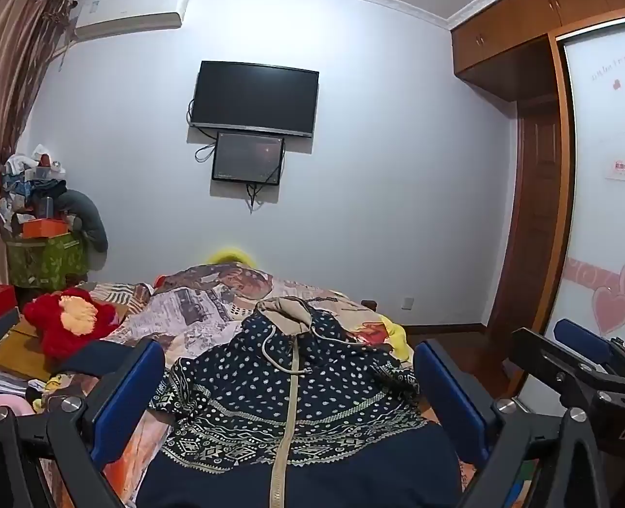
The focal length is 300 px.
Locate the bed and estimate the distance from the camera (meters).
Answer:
(209,303), 0.895 meters

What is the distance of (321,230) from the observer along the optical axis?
1.899m

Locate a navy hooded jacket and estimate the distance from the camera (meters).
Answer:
(297, 434), 0.387 meters

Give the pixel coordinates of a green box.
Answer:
[43, 259]

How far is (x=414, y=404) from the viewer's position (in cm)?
49.3

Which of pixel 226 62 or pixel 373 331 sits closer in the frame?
pixel 373 331

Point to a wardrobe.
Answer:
(617, 176)

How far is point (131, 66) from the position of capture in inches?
55.80

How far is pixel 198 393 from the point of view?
535 mm

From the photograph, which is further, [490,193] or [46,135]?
[490,193]

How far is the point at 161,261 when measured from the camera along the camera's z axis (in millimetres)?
1732

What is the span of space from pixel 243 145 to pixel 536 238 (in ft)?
7.178

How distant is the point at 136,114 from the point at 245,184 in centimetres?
87.3

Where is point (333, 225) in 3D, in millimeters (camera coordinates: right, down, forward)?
(133, -184, 1907)

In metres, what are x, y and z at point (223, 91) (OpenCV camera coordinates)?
(-0.510, -0.971, 1.534)

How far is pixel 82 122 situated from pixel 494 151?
10.246 ft

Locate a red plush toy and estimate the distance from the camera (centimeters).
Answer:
(68, 323), 55.6 centimeters

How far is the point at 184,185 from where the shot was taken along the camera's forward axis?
167.0 centimetres

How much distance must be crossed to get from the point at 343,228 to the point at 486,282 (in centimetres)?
142.0

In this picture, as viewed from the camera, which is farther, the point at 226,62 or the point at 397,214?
the point at 397,214

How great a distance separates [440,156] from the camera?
77.21 inches

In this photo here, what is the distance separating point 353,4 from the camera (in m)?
1.615
